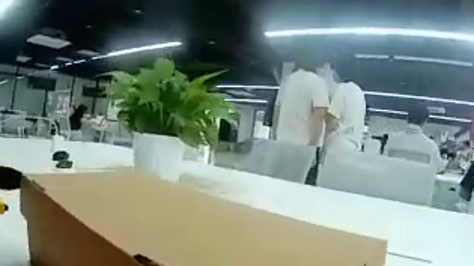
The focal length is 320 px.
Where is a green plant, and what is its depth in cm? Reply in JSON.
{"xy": [167, 104], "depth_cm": 78.6}
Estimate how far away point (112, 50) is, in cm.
472.2
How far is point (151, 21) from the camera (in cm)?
409.5
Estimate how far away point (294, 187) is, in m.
1.120
